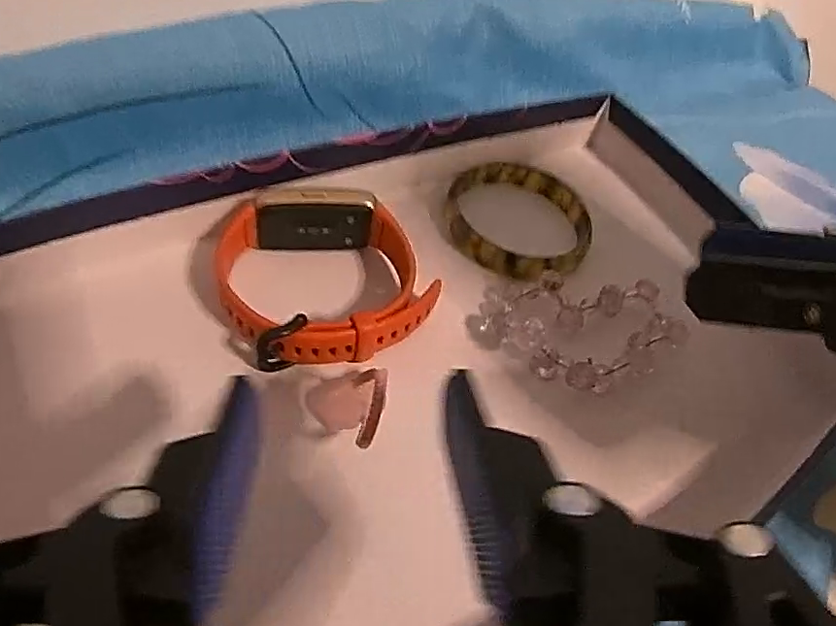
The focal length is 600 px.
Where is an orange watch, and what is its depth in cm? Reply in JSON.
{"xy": [281, 218], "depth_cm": 20.6}
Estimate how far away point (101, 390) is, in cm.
16.8
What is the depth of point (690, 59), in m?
0.389
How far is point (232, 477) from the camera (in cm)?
9.4
